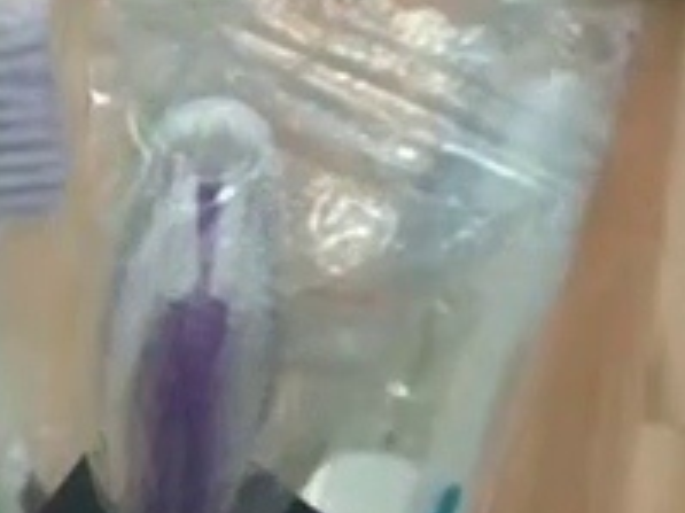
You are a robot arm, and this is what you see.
So how much further back is the spot at (669, 98) than the spot at (604, 383), then?
A. 22 cm B. 38 cm C. 66 cm D. 12 cm
D.
How much distance separates the camera from the spot at (659, 377)?
A. 70 cm B. 35 cm C. 9 cm D. 18 cm
B.
depth from camera for the spot at (566, 290)
A. 37 cm B. 62 cm
A.
Between the spot at (669, 98) and the spot at (659, 377), how far is it?
A. 8 cm B. 52 cm C. 15 cm D. 28 cm
C.
Give the 3D distance separating the spot at (604, 383) and the spot at (566, 290).
A. 4 cm B. 6 cm
A.
